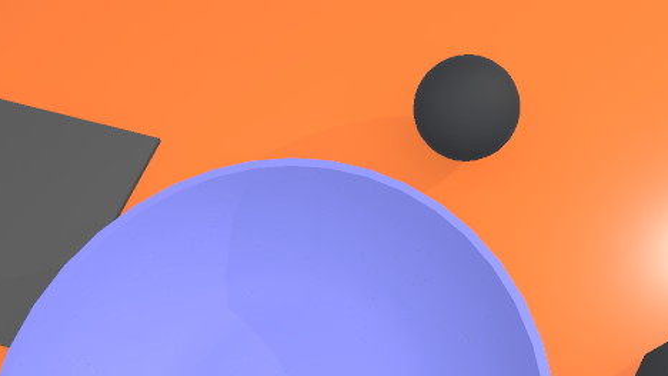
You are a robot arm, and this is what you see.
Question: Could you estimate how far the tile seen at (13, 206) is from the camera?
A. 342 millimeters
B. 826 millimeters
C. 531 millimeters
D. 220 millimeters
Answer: D

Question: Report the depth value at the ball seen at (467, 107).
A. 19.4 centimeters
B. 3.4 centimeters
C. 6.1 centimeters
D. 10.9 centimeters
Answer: A

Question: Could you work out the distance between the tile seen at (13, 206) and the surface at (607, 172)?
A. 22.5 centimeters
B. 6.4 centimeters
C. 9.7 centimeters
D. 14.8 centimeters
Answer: A

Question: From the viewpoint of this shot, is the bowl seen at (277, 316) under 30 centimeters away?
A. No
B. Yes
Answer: B

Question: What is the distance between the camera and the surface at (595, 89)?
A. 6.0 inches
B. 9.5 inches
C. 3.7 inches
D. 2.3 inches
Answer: B

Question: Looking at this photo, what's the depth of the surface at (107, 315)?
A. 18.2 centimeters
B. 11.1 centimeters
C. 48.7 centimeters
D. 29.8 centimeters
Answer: A

